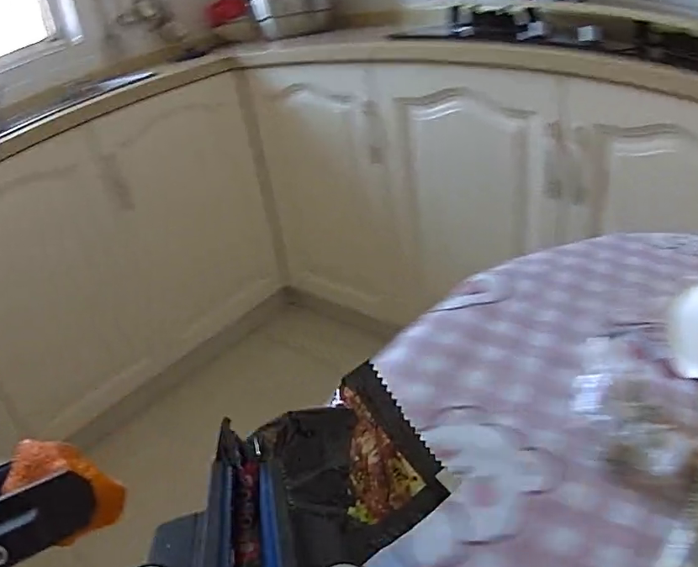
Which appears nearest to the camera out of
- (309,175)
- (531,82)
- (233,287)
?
(531,82)

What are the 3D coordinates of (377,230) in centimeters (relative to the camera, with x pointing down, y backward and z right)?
(-12.6, -123.8, 6.9)

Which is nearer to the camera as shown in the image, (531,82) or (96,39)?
(531,82)

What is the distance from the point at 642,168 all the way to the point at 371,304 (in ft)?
2.660

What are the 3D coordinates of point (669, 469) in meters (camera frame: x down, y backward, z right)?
(0.071, -0.181, 0.142)

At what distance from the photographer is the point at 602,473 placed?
20.7 centimetres

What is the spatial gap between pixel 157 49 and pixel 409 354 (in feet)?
5.597

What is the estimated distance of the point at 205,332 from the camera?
137.4cm

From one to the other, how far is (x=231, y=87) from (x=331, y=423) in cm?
124.3

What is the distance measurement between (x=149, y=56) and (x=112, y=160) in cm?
76.8

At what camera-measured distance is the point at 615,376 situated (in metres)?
0.258

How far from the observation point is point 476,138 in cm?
94.2

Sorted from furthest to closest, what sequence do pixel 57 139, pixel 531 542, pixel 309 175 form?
1. pixel 309 175
2. pixel 57 139
3. pixel 531 542

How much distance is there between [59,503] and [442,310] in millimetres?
252

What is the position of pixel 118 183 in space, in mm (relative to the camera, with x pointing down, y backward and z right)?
(-233, -1049, -497)

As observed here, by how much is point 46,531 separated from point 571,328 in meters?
0.288

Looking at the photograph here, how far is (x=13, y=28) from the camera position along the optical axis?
132.4 cm

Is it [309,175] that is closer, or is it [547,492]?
[547,492]

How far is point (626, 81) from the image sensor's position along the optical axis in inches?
27.39

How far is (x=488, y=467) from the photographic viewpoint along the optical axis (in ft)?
0.714

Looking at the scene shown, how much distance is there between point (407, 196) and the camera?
1.124 meters

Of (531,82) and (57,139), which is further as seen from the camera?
(57,139)

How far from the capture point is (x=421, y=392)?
0.262m
